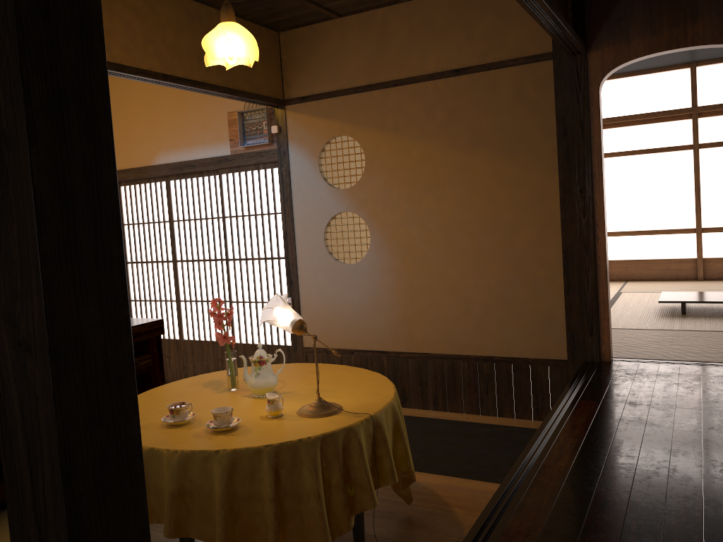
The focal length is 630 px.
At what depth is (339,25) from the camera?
4.83m

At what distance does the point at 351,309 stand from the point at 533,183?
1728 mm

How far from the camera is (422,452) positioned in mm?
3916

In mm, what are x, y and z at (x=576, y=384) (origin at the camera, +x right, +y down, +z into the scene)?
(1274, 779, 3709)

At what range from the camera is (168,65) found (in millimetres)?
4013

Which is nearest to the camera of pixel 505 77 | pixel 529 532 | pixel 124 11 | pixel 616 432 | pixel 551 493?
pixel 529 532

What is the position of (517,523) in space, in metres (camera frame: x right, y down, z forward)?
(0.53, 0.91, 2.11)

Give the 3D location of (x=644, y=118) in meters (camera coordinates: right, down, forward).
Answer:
(3.46, -1.64, 7.64)

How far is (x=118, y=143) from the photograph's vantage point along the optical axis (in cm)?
607

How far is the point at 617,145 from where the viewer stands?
38.3 ft

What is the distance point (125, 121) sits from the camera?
6.00 m

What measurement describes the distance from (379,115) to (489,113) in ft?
2.80

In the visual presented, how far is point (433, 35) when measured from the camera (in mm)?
4480

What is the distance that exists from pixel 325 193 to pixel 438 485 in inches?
97.1

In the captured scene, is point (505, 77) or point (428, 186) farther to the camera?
point (428, 186)

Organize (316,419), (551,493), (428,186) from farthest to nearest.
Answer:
(428,186), (316,419), (551,493)

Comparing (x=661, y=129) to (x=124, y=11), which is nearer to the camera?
(x=124, y=11)

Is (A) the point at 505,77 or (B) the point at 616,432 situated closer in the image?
(B) the point at 616,432

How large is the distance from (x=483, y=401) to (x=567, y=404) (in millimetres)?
1247

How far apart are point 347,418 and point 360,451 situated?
142 millimetres

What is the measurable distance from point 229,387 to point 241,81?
2508 millimetres

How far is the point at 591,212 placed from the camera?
13.4 ft

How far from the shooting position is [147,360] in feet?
12.0
